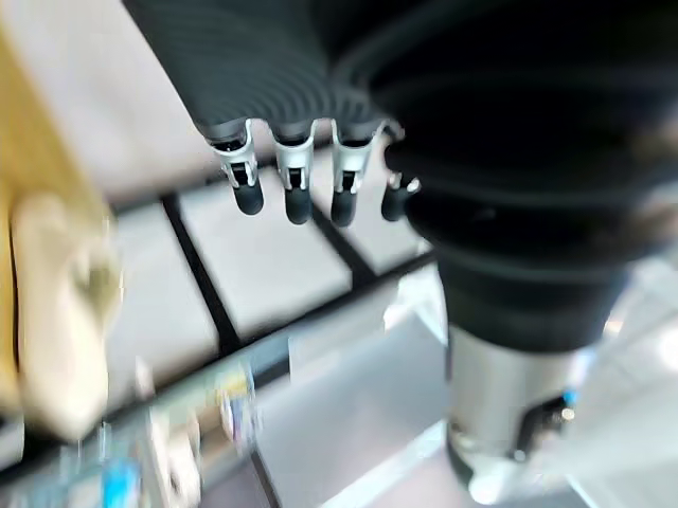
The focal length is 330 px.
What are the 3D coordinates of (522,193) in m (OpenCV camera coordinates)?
(0.027, -0.012, 0.051)

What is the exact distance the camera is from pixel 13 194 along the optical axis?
29.9 centimetres

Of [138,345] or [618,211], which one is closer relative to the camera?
[618,211]

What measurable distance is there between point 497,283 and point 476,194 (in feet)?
0.076

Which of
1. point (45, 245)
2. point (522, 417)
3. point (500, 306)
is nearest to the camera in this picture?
point (500, 306)

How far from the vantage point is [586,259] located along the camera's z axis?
0.187 feet

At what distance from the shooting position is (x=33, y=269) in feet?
0.874

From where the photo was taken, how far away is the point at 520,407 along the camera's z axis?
15.6 centimetres

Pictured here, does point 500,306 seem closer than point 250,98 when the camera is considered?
No

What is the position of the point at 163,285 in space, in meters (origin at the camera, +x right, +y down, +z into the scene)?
(-0.209, 0.013, 0.379)

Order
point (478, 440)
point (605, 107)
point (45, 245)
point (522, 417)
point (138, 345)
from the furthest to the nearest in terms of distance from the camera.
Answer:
point (138, 345) → point (45, 245) → point (478, 440) → point (522, 417) → point (605, 107)

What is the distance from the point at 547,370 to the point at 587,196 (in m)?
0.105

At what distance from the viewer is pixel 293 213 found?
8.86 inches

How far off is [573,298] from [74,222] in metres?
0.398

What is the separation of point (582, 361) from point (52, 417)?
344mm

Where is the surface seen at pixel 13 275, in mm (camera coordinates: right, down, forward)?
(-259, 1, 256)

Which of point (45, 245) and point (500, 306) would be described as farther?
point (45, 245)

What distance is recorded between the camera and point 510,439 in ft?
0.591

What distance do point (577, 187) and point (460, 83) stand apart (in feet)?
0.074

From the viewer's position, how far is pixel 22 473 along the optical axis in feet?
0.817

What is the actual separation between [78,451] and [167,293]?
160 millimetres

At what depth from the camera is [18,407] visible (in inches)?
9.31

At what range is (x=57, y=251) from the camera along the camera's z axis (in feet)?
0.953
